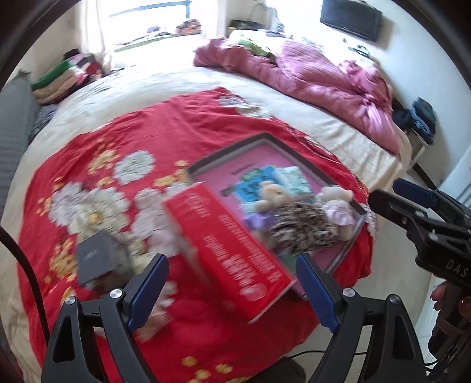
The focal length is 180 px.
To fit around the red box at pixel (249, 275), the fingers should spread 7 centimetres.
A straight line from the red bedspread at pixel (203, 342) to the red box at pixel (249, 275) would be 13 centimetres long.
